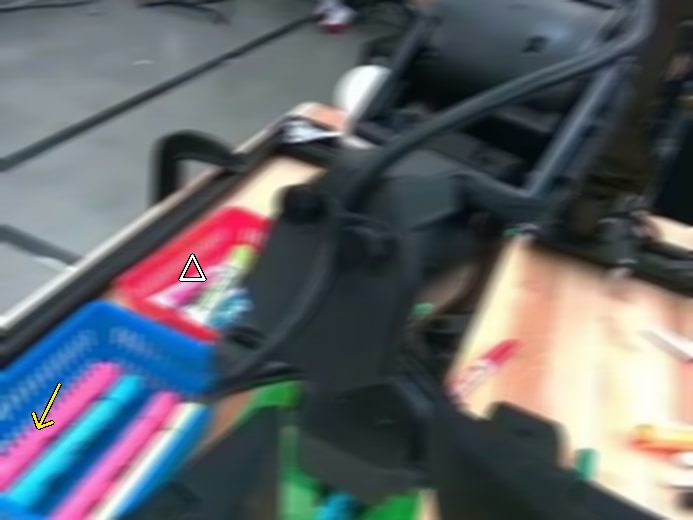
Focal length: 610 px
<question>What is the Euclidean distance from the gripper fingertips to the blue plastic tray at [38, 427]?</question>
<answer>32.0 cm</answer>
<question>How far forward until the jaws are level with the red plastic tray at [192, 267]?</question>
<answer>39.4 cm</answer>
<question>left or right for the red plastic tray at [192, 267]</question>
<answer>left</answer>
